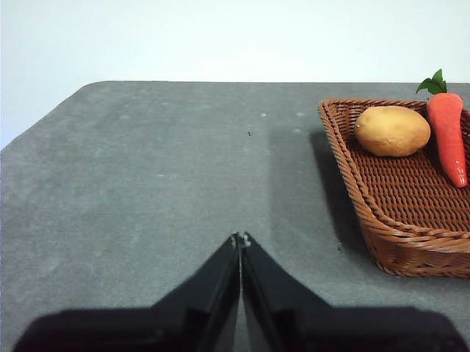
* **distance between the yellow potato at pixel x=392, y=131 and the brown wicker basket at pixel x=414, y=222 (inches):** 5
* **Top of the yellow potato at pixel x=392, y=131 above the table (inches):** 3
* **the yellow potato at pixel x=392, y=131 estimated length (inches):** 3
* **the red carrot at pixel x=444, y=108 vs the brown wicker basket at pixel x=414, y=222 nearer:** brown wicker basket
